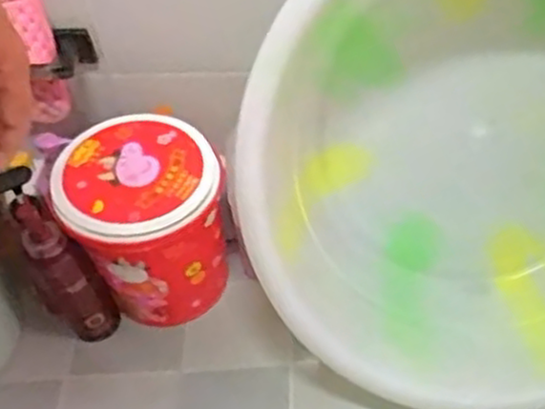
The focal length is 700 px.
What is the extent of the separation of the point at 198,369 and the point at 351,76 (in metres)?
0.45

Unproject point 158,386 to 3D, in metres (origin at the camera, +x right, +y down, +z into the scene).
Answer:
(-0.150, 0.251, 0.988)

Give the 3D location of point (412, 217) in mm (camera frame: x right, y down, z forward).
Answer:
(209, 20, 1011)

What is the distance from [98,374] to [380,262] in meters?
0.42

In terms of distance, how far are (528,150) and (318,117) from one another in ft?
1.08

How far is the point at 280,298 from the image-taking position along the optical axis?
80.2 cm

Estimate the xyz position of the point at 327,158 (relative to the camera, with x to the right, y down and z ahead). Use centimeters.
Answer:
(7.9, -6.2, 96.4)

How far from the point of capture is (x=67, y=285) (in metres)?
0.93

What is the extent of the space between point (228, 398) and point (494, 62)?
1.935 feet

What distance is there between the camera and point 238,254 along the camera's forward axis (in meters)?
1.06

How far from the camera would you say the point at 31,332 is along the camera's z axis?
1053 millimetres

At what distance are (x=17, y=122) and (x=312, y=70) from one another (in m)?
0.51

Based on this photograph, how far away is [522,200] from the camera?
102.5cm

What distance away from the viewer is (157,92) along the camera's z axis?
3.409ft

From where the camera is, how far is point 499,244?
1017 mm

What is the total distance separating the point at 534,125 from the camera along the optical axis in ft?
3.26

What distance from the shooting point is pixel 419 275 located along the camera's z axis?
3.253ft
